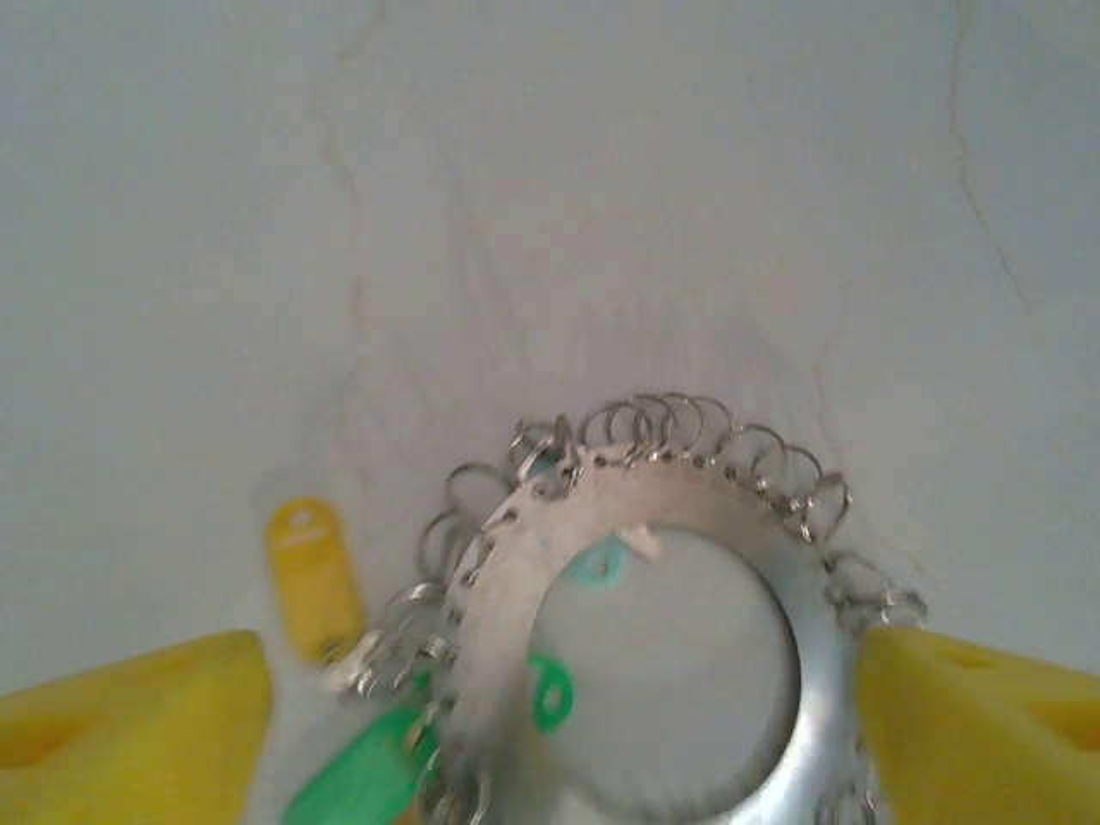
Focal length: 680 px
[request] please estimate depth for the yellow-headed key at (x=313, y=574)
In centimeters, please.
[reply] 19.6cm
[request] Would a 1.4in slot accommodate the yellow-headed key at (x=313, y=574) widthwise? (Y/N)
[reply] Y
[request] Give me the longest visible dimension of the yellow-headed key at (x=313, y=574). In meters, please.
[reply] 0.048m
